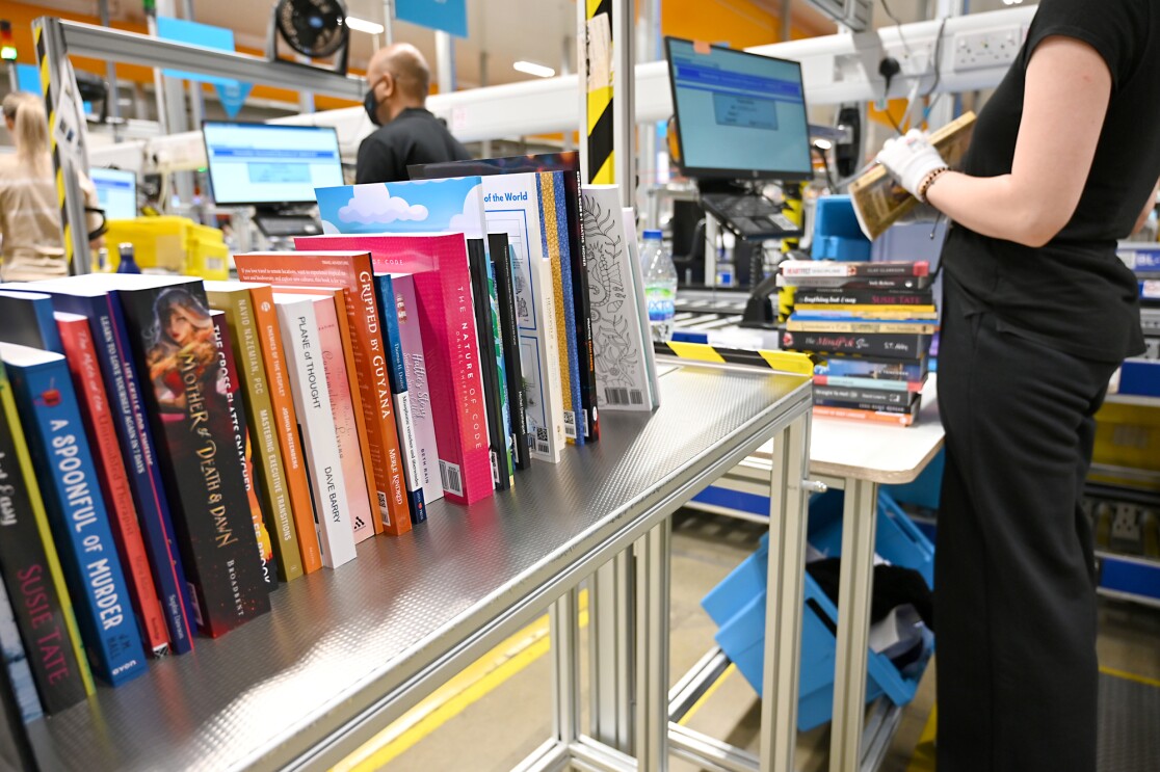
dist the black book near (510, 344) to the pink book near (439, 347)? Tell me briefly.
The distance is about 7.8 centimeters.
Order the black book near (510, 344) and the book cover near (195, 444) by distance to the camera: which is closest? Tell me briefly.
The nearer one is the book cover.
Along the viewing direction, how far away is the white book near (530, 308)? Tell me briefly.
The white book near (530, 308) sits about 85.6 centimeters away.
